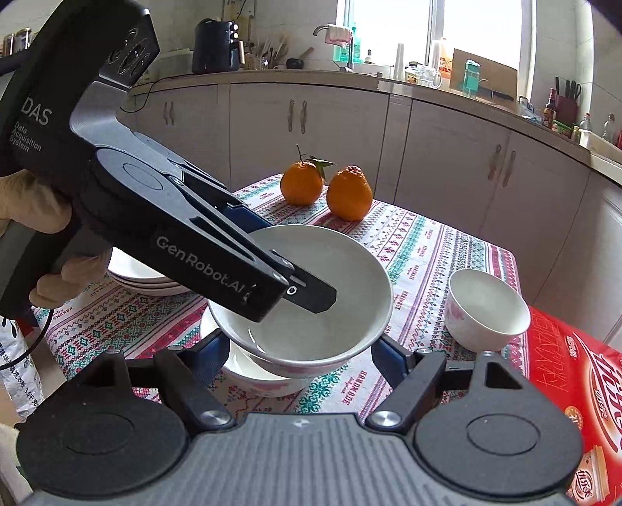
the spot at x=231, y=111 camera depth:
121.6 centimeters
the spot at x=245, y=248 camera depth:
10.5 centimeters
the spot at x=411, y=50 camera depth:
114.4 centimeters
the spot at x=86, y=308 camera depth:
27.6 centimeters
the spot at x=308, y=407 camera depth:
21.9 centimeters
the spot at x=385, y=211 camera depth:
53.6 centimeters
